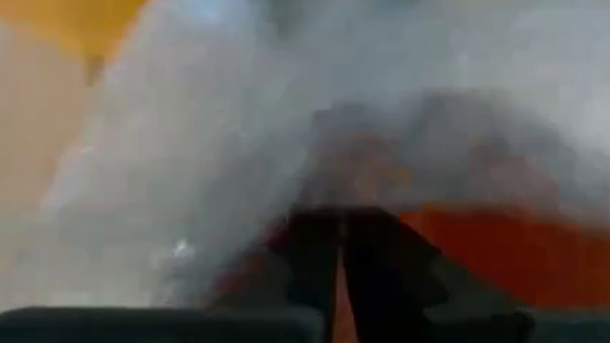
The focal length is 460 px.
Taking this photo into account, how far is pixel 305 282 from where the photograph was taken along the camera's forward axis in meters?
0.065

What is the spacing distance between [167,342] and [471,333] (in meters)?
0.028

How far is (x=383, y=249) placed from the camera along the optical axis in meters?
0.076

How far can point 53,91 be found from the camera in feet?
0.631

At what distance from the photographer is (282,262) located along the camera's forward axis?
0.232 feet

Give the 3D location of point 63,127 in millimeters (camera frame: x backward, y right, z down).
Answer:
(-190, -100, -18)

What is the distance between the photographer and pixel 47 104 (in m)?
0.192

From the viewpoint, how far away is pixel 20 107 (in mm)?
192

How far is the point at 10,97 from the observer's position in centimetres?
19.3

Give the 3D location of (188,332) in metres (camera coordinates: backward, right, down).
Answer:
(-0.036, -0.009, 0.012)

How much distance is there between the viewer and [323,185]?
0.115m

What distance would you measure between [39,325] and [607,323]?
0.142 feet

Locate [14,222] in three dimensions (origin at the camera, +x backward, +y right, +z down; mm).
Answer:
(-186, -117, 20)

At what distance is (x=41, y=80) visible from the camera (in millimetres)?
193
